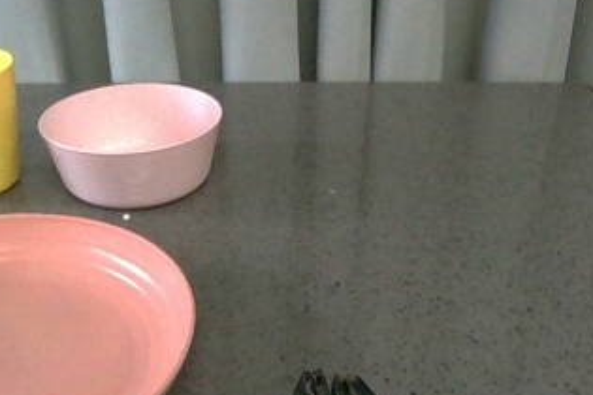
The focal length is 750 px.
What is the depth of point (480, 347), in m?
0.36
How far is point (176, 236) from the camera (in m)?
0.46
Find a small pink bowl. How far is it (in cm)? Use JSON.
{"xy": [125, 126], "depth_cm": 56.2}
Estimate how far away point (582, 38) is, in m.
0.70
